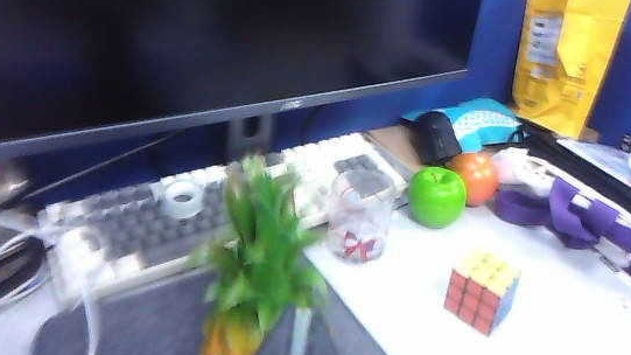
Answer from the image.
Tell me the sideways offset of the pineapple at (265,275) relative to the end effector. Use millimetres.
That's 53 millimetres left.
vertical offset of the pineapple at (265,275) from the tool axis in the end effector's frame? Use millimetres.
Move the gripper 201 millimetres down.
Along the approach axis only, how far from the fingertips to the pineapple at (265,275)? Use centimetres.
Approximately 19.5 centimetres.
